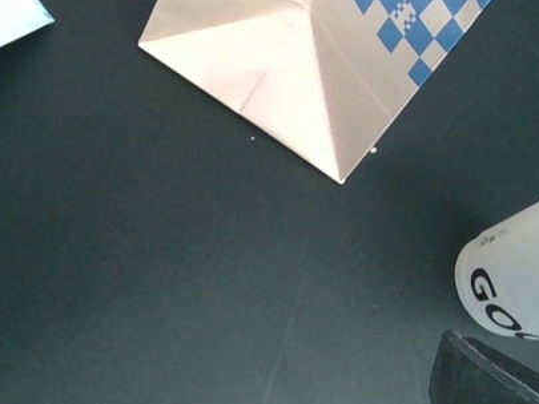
Operator: Tell the distance of the fingers tips to the cup at (x=535, y=278).
Robot: 22.0 cm
